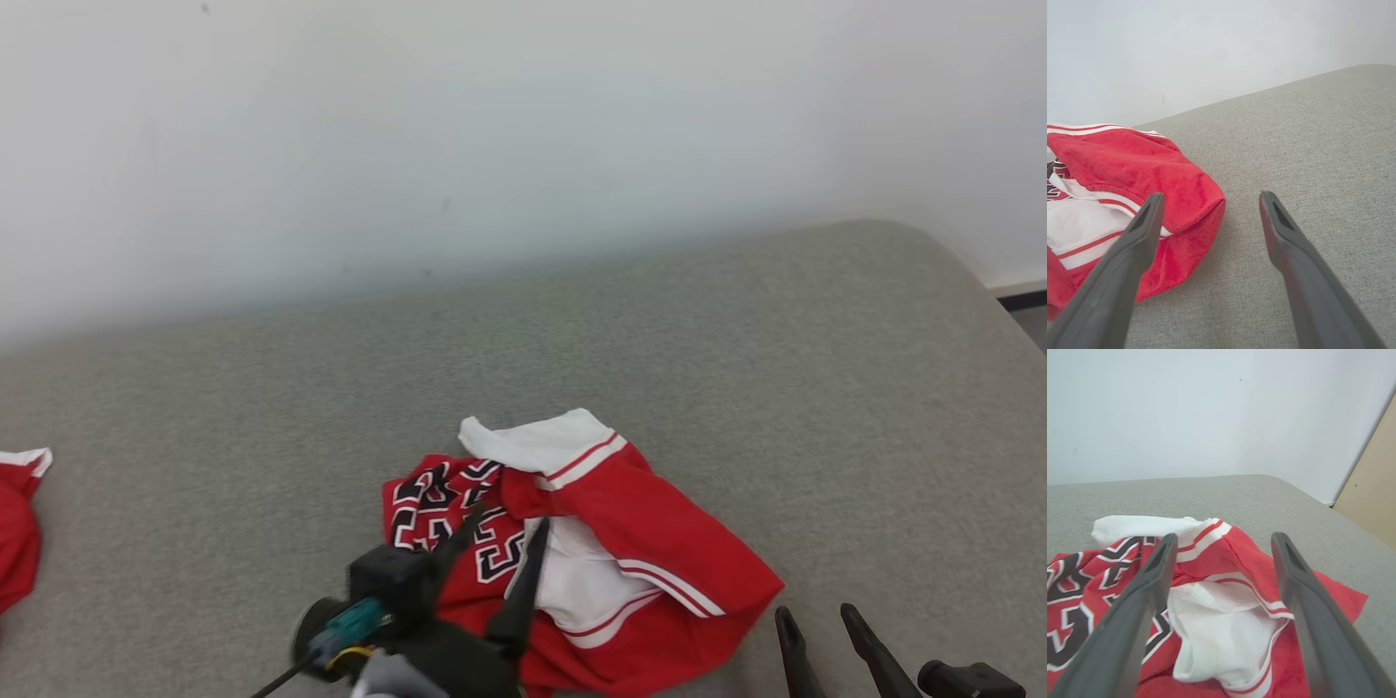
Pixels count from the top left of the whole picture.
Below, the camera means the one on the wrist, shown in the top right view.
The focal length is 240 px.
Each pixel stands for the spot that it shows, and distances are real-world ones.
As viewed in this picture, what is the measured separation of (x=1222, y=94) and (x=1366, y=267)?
55.9 centimetres

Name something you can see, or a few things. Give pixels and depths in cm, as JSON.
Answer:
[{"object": "garment", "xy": [1128, 170], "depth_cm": 18.5}, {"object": "grey cushion", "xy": [1370, 194], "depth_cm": 20.1}]

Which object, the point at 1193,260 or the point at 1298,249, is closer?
the point at 1298,249

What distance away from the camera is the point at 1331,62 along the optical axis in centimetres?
60.8

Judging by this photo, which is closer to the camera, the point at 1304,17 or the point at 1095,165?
the point at 1095,165

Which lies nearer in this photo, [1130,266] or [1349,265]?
[1130,266]

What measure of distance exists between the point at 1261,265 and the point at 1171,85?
556 mm

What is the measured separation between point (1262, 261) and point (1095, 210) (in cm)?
14.6

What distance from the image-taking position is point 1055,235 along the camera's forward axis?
0.184 meters

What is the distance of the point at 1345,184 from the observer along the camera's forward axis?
0.704 ft

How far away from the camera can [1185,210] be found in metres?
0.169

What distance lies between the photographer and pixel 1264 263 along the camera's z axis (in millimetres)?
179

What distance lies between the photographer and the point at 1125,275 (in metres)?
0.070

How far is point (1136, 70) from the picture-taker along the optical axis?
1.962 ft

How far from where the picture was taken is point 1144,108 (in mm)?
646

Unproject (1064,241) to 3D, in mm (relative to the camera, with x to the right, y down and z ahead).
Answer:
(-126, 53, 184)

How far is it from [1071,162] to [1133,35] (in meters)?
0.483

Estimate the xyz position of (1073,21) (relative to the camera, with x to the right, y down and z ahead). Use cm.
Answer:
(-33.0, -34.1, 53.8)
